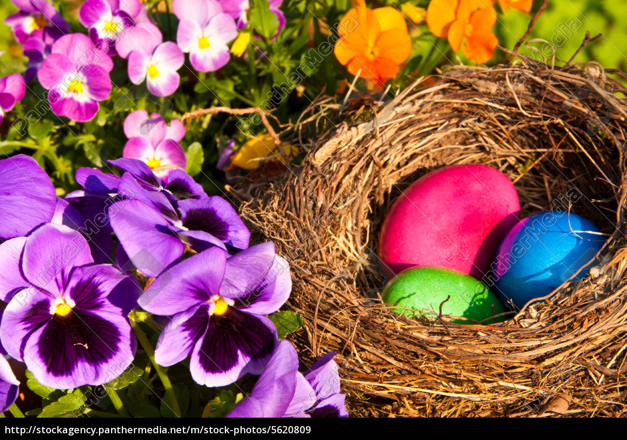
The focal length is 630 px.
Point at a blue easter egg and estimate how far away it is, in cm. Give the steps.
Position in the image: (543, 256)
Edge pixels: (494, 288), (593, 224)
Apparent size = √((593 - 494)² + (288 - 224)²) = 118 px
Actual size ≈ 5.1 cm
Depth = focal length × actual size / apparent size = 630 × 5.1 / 118 = 27.2 cm
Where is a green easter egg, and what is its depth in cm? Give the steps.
Position in the image: (436, 291)
Edge pixels: (386, 286), (501, 305)
Apparent size = √((501 - 386)² + (305 - 286)²) = 117 px
Actual size ≈ 4.9 cm
Depth = focal length × actual size / apparent size = 630 × 4.9 / 117 = 26.4 cm
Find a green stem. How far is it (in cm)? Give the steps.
Position in the image: (156, 368)
Edge pixels: (131, 320), (180, 416)
Apparent size = √((180 - 131)² + (416 - 320)²) = 108 px
Actual size ≈ 3.4 cm
Depth = focal length × actual size / apparent size = 630 × 3.4 / 108 = 19.8 cm
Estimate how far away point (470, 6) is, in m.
0.305
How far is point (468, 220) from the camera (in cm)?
29.1
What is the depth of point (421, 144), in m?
0.317
